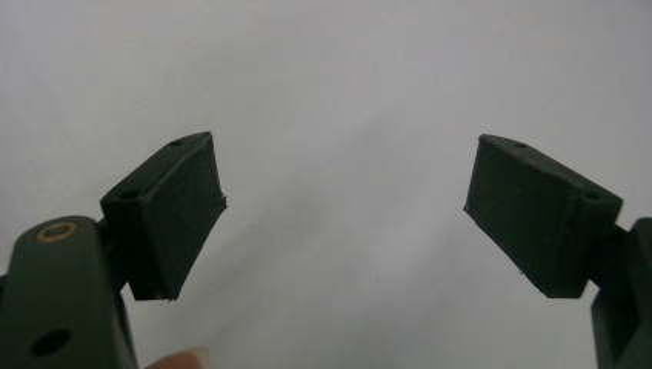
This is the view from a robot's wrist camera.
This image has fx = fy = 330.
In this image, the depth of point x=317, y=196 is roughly 5.9 inches.
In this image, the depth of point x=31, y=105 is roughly 5.7 inches.
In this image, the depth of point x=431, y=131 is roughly 6.5 inches.
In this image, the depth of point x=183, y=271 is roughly 3.3 inches.
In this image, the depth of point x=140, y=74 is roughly 6.1 inches.
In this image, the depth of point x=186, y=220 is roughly 3.3 inches.
